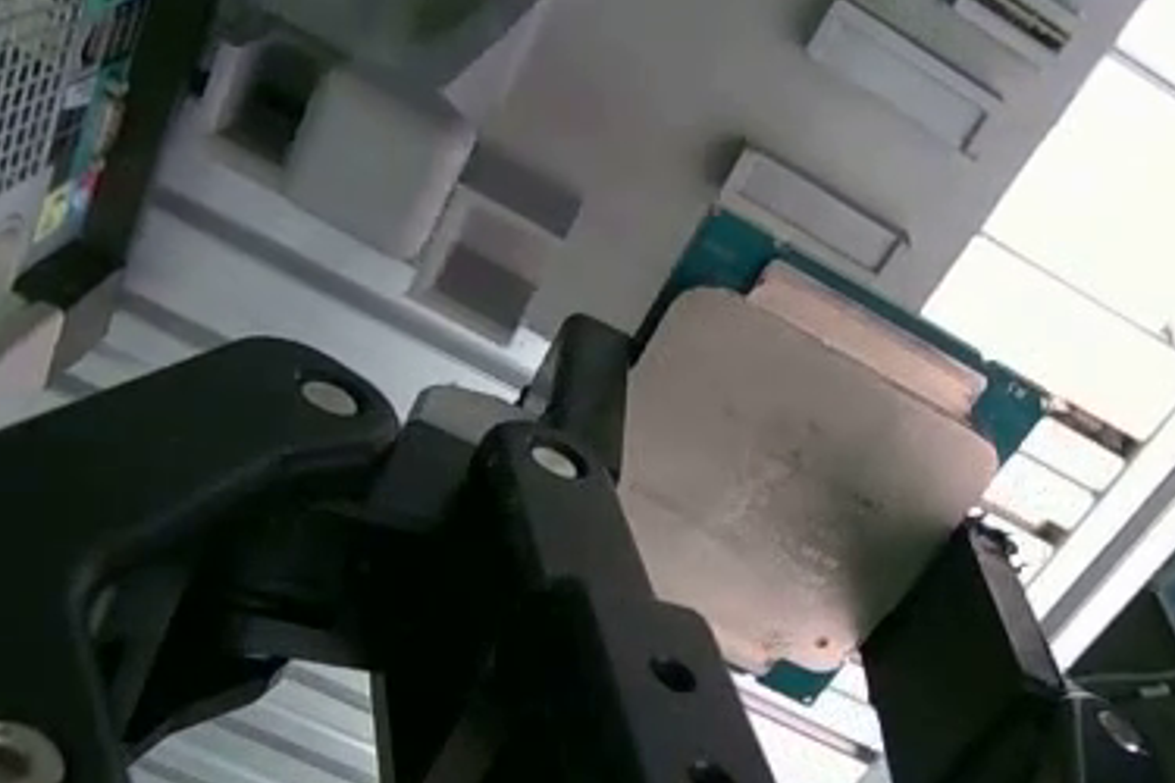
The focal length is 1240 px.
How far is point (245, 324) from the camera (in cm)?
40.9
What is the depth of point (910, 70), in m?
0.342
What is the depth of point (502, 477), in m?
0.103
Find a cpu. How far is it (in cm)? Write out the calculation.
Pixel: (803, 465)
Edge pixels: (630, 391), (929, 557)
Size in pixels = √((929 - 630)² + (557 - 391)²) = 342 px
True size ≈ 4.1 cm
Depth = focal length × true size / size in pixels = 1240 × 4.1 / 342 = 14.9 cm
